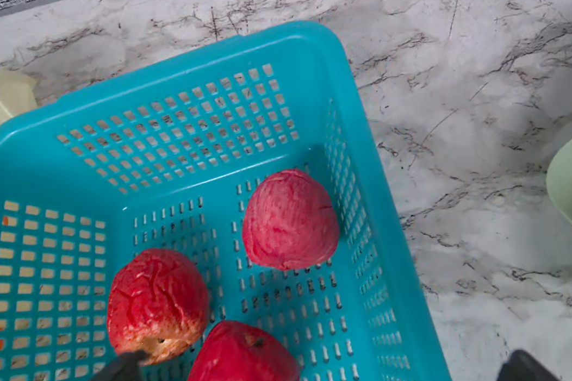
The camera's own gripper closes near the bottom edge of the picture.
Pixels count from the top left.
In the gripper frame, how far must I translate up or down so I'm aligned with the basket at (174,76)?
up: 30 mm

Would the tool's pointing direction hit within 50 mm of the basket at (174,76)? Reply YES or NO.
NO

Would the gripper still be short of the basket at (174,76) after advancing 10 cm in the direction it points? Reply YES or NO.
YES

